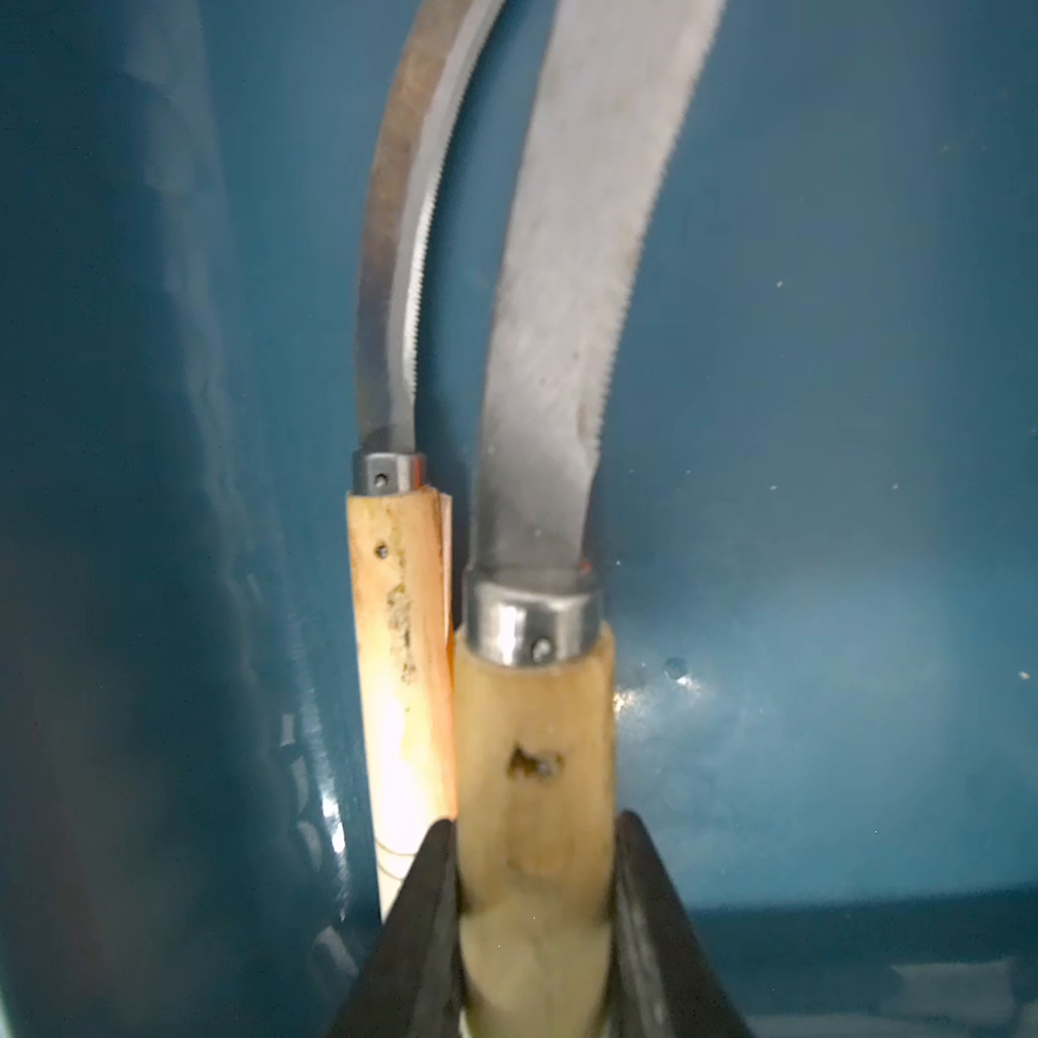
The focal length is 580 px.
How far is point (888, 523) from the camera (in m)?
0.14
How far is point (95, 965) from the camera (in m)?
0.10
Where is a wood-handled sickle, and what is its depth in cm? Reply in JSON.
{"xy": [528, 989], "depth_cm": 7.2}
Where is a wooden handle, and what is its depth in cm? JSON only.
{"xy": [535, 719], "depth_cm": 6.5}
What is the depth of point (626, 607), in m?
0.14
